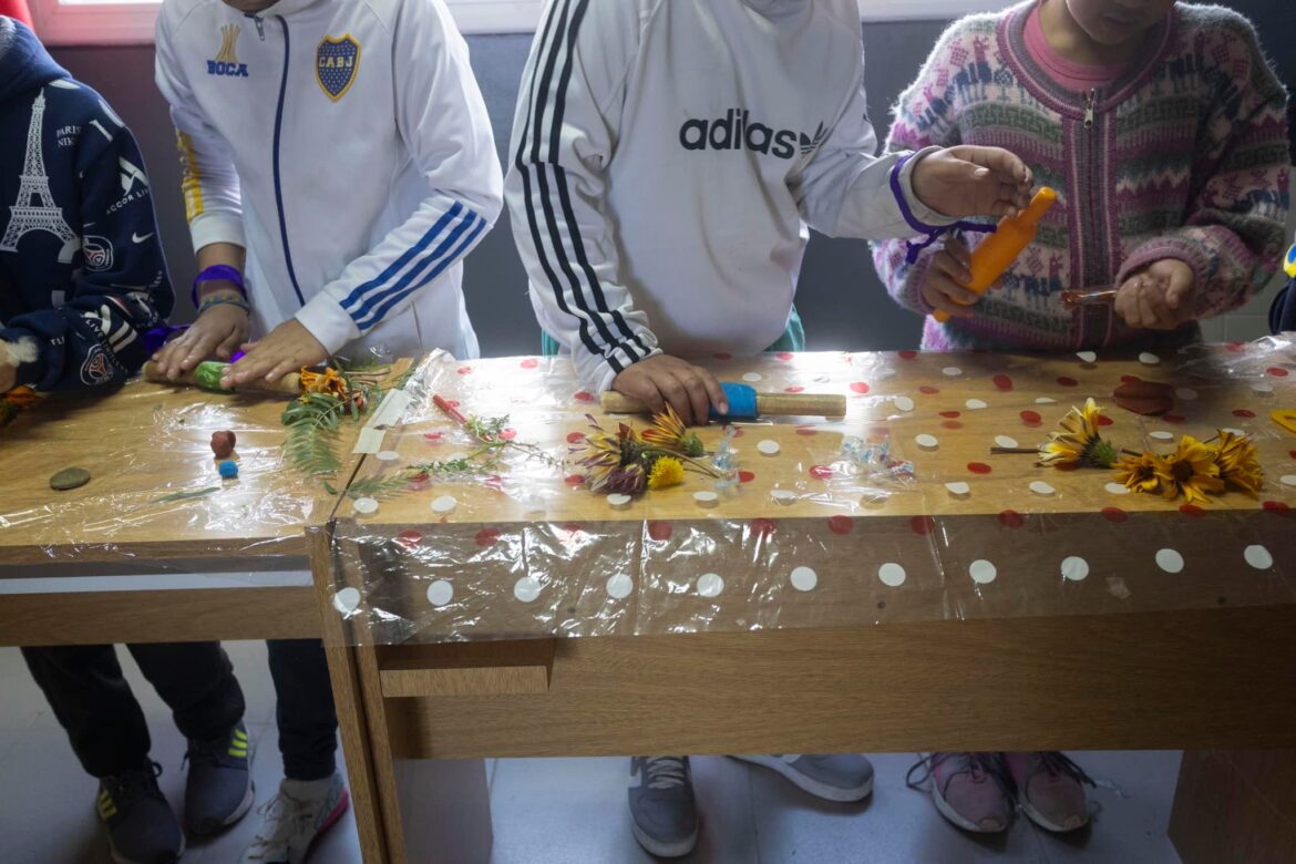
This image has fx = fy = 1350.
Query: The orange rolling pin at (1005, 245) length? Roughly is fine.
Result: 0.2 m
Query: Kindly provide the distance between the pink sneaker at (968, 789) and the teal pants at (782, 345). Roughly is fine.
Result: 0.8 m
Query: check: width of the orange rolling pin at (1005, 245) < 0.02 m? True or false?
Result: false
